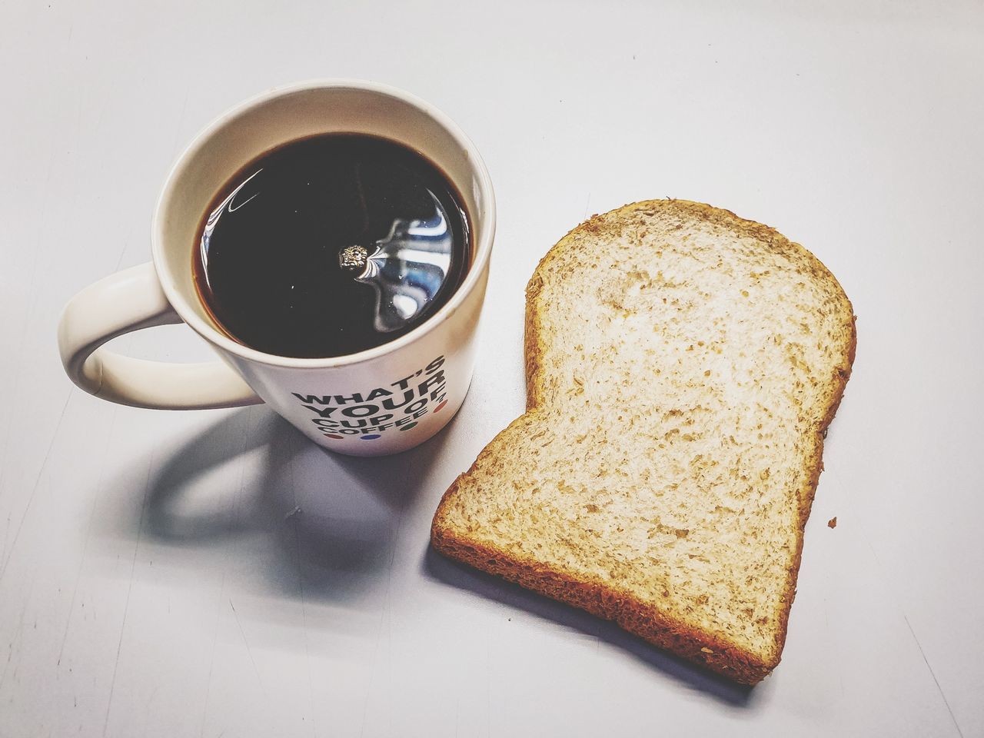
1. How long would the slice of bread be if I held it up to a ruler?
around 135mm
2. In the actual world, the slice of bread at (663, 432) is how far from the white ceramic mug at (247, 375)?
around 133mm
3. Looking at the mug rim, how wide is it?
around 82mm
4. What would you say the width of the white ceramic mug is?
around 115mm
5. The mug rim — depth?
around 224mm
6. From this photo, how wide is the slice of bread?
around 95mm
7. Please work out how wide the black coffee is.
around 73mm
8. As seen in the photo, which lies farther from the camera: the slice of bread or the black coffee?
the slice of bread
